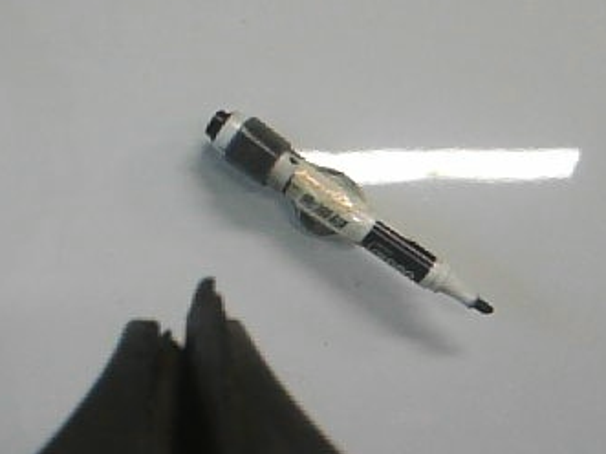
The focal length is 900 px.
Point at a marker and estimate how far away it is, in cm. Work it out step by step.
Pixel: (326, 200)
Edges: (209, 125), (492, 309)
Size in pixels = √((492 - 209)² + (309 - 125)²) = 338 px
True size ≈ 13.8 cm
Depth = focal length · true size / size in pixels = 900 · 13.8 / 338 = 36.7 cm
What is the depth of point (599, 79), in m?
0.396
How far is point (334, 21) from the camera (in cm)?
40.1
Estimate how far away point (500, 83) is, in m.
0.397
